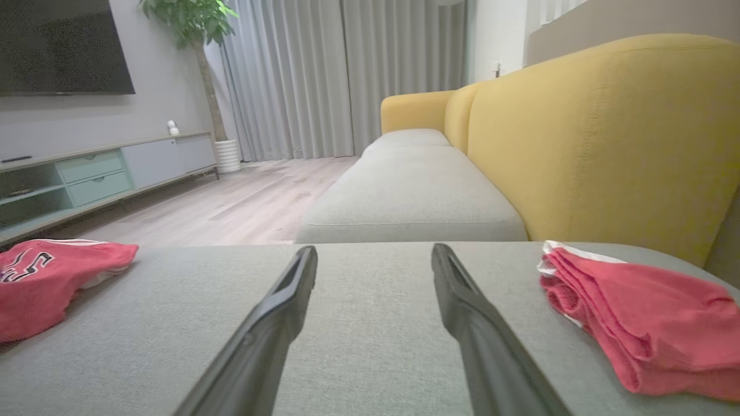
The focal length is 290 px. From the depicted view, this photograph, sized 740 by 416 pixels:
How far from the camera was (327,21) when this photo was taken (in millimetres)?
3346

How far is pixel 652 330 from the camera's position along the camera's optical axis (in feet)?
0.67

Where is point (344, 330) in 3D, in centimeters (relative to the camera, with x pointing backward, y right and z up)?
(-27.9, -2.5, -9.8)

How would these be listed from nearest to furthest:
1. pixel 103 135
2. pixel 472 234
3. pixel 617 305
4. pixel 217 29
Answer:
pixel 617 305
pixel 472 234
pixel 103 135
pixel 217 29

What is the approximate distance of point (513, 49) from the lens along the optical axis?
1713mm

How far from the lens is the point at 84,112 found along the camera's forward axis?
2074 millimetres

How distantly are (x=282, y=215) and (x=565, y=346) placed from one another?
1759mm

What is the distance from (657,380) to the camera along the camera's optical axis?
0.19 metres

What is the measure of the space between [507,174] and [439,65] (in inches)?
124.87

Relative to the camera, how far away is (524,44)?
5.032ft

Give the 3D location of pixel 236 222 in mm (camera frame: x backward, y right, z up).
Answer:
(-1771, -837, 55)

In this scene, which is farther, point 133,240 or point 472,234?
point 133,240

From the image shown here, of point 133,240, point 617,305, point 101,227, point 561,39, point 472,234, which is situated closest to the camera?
point 617,305

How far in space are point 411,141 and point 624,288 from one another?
180.1 cm

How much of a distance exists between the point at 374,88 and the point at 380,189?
10.614 ft

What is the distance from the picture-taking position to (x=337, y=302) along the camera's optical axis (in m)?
0.32

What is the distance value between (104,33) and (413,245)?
3155 mm

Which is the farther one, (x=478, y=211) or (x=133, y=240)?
(x=133, y=240)

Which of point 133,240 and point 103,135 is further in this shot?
point 103,135

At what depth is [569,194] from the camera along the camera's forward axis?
54.1cm

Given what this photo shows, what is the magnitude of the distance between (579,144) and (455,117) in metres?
1.49

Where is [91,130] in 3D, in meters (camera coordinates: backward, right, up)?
(-2.137, -2.185, 0.787)

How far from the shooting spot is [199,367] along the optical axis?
253 millimetres
